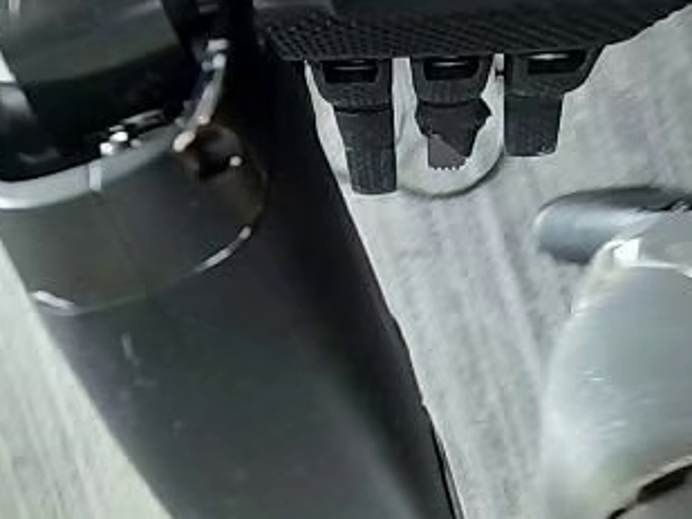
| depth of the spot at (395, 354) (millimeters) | 88 |
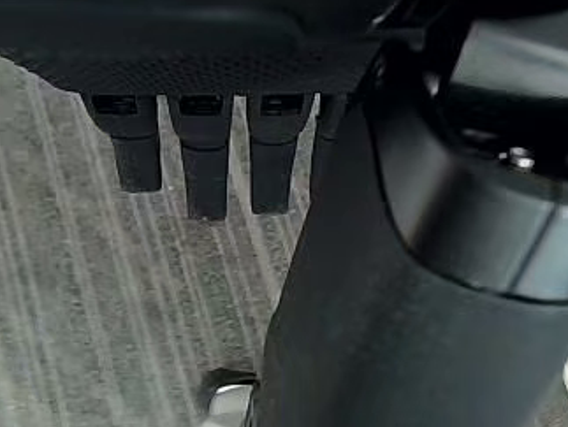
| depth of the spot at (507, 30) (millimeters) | 56 |
